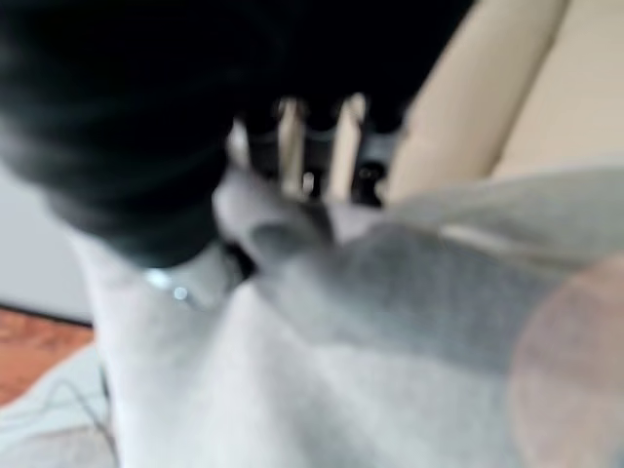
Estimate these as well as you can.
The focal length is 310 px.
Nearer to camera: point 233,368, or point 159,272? Point 159,272.
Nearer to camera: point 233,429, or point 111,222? Point 111,222.
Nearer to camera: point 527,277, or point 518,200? Point 527,277.
